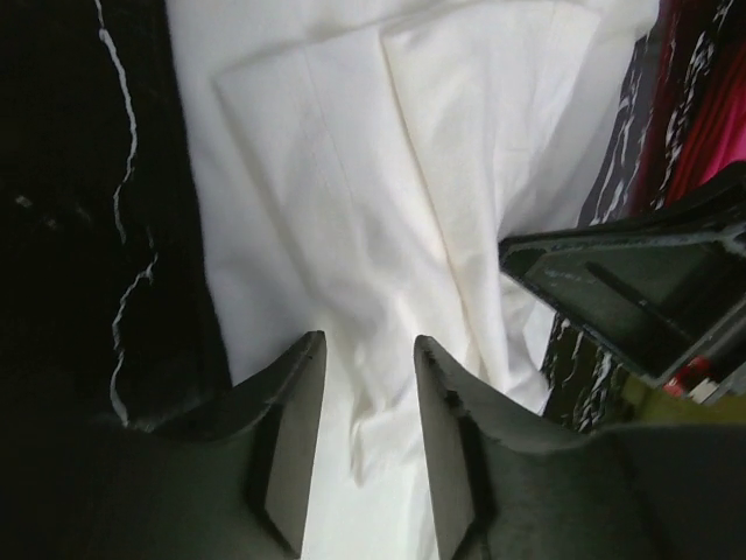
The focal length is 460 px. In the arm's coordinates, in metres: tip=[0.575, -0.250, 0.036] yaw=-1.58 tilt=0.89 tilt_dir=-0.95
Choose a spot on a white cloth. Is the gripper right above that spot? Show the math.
White cloth: at (374, 139)
Spot straight below the gripper: (340, 328)
Offset right in the image ≈ 0.014 m
Offset up in the image ≈ 0.062 m
Image right, in the arm's axes = (cos(yaw), sin(yaw)) = (cos(-1.58), sin(-1.58)) = (-0.009, -1.000)
Image up, in the arm's axes = (-sin(yaw), cos(yaw)) = (1.000, -0.009)
Move = offset right · image right + offset up · image up = 0.014 · (-0.009, -1.000) + 0.062 · (1.000, -0.009) = (0.062, -0.015) m
Target = tip + move = (0.575, -0.250) + (0.062, -0.015) = (0.637, -0.265) m
Distance to move = √(0.062² + (-0.015)²) = 0.064 m
Lined up (within 0.02 m)? 0.064 ≥ 0.02, so no
